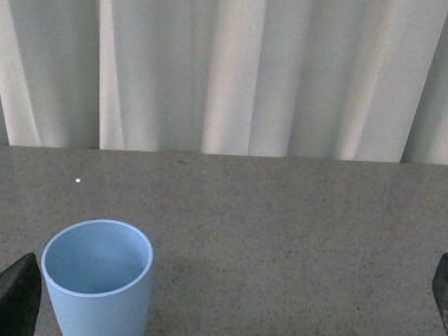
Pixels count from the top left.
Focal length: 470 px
Lining my fingers up with the blue cup near x=97, y=308 takes a sideways move of 7cm to the left.
Measured in the wrist cam image, the blue cup near x=97, y=308's vertical distance from the end effector's aim line is 17cm down.
The gripper's remaining advance to be level with the blue cup near x=97, y=308 is 15cm.
